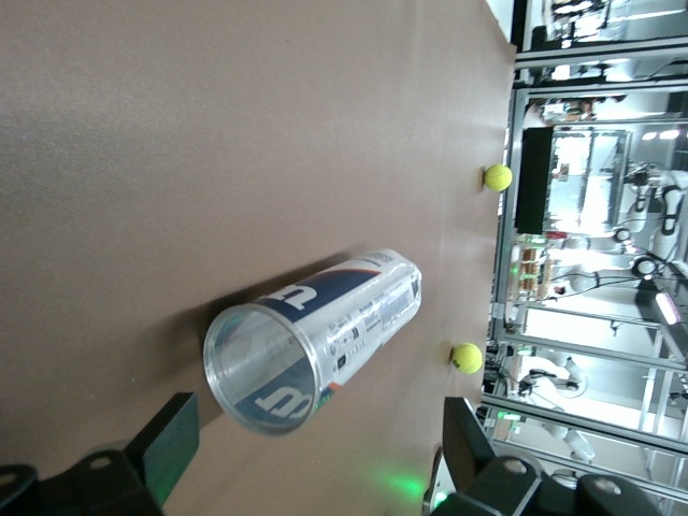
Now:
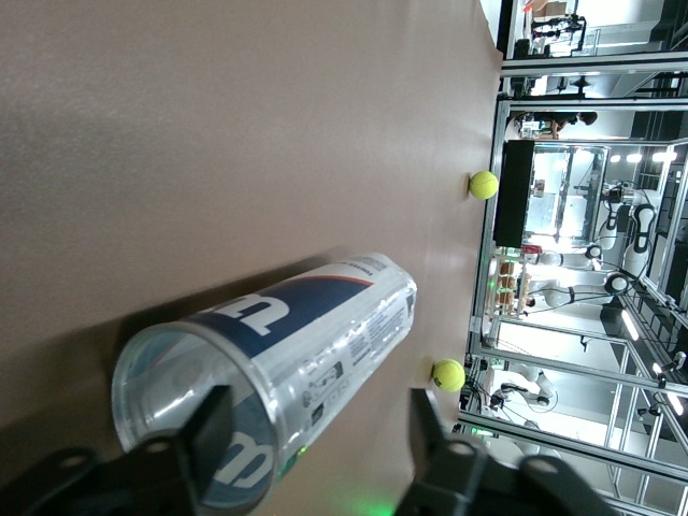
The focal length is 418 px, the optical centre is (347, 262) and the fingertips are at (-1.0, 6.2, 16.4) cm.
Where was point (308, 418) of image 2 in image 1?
[335, 363]
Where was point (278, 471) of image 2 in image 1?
[315, 403]
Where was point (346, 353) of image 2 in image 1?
[361, 322]
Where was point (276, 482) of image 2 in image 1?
[314, 411]
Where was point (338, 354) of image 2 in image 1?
[354, 322]
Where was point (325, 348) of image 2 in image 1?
[344, 318]
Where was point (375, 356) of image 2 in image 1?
[387, 328]
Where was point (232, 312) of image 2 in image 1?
[278, 296]
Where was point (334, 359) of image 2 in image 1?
[352, 326]
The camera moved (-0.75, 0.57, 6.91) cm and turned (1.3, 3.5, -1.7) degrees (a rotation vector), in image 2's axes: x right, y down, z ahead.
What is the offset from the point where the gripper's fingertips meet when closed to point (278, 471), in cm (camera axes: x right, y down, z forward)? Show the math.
Match in image 1: (315, 403)
Lens distortion: small
Without the rotation = (315, 403) rotated by (-1.3, -3.5, 1.7) degrees = (284, 413)
Disparity in y = 413 − 471 = -58 px
Pixels from centre = 413 − 262 = 151 px
Depth = (focal length × move down − pixels from centre × move ahead) / disparity = (418 × 0.57 − 151 × 6.91) / (-58) = (238.26 − 1043.41) / (-58) = -805.15 / (-58) = 13.9 cm
Right of the camera = (x − centre x) × depth / focal length = (278 − 347) × 13.9 / 418 = -2.3 cm
Down from the camera = (y − centre y) × depth / focal length = (471 − 262) × 13.9 / 418 = 7.0 cm
From the fingertips = (right, down, depth) − fingertips = (-2.3, 7.0, 13.9) − (-1.0, 6.2, 16.4) = (-1.3, 0.8, -2.5) cm
Between the fingers? maybe
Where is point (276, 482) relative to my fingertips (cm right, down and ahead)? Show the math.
Match in image 1: (314, 411)
Lens distortion: small
Without the rotation = (314, 411) rotated by (-1.3, -3.5, 1.7) degrees = (283, 421)
Disparity in y = 421 − 482 = -61 px
Pixels from centre = 421 − 262 = 159 px
Depth = (focal length × move down − pixels from centre × move ahead) / disparity = (418 × 0.57 − 159 × 6.91) / (-61) = (238.26 − 1098.69) / (-61) = -860.43 / (-61) = 14.1 cm
Right of the camera = (x − centre x) × depth / focal length = (276 − 347) × 14.1 / 418 = -2.4 cm
Down from the camera = (y − centre y) × depth / focal length = (482 − 262) × 14.1 / 418 = 7.4 cm
From the fingertips = (right, down, depth) − fingertips = (-2.4, 7.4, 14.1) − (-1.0, 6.2, 16.4) = (-1.4, 1.2, -2.3) cm
Between the fingers? maybe
